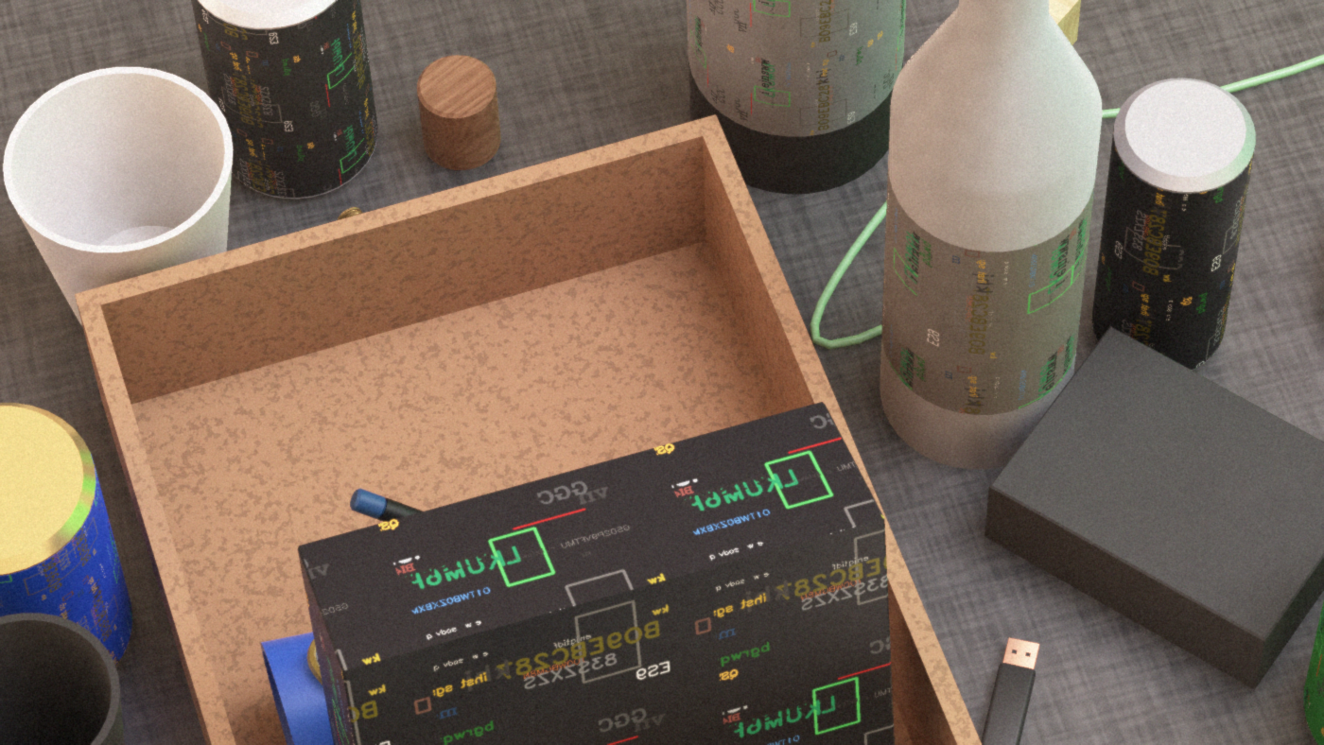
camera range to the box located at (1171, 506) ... 1.6 meters
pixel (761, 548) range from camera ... 1.4 meters
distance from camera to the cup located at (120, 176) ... 1.7 meters
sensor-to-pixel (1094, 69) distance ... 1.7 meters
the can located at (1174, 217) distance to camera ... 1.5 meters
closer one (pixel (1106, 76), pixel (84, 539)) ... pixel (84, 539)
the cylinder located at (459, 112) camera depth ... 1.7 meters
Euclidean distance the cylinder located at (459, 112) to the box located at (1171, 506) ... 0.3 meters
